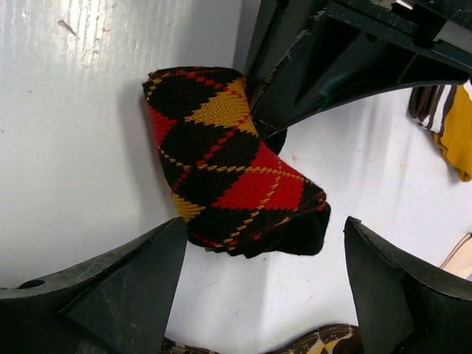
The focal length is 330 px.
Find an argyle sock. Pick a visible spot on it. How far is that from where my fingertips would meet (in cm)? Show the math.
Where the fingertips would meet: pixel (263, 226), depth ≈ 14.9 cm
Argyle sock: pixel (245, 203), depth ≈ 14.2 cm
Ahead = object depth - fingertip depth = 14.2 - 14.9 = -0.7 cm
Right of the fingertips ≈ -0.7 cm
Down from the fingertips ≈ -1.1 cm
Straight-line distance = sqrt(ahead^2 + right^2 + down^2) = sqrt((-0.7)^2 + (-0.7)^2 + (-1.1)^2) = 1.5 cm
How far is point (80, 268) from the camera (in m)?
0.090
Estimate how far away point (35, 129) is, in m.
0.132
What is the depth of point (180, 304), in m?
0.191
